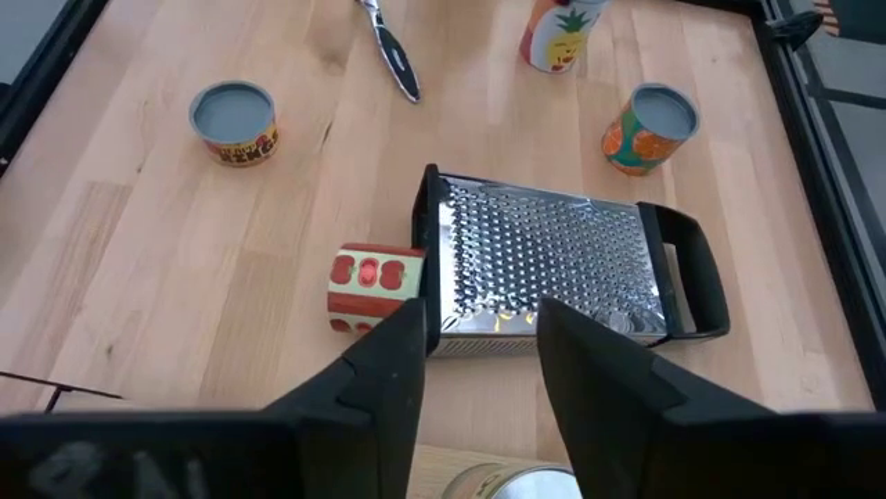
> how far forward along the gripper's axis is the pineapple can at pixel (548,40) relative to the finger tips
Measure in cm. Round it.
In the pointing direction, the distance still to close between the jaws and the pineapple can at pixel (548,40) is 39 cm.
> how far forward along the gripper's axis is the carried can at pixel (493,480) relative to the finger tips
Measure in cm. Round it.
In the pointing direction, the distance still to close between the jaws and the carried can at pixel (493,480) is 5 cm.
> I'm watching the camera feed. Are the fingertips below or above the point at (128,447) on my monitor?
In the picture, the fingertips are above the point at (128,447).
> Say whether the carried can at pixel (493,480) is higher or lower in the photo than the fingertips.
The carried can at pixel (493,480) is lower in the photo.
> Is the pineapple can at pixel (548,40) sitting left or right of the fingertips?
The pineapple can at pixel (548,40) lies to the gripper's right.
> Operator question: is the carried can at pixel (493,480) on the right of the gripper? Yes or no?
yes
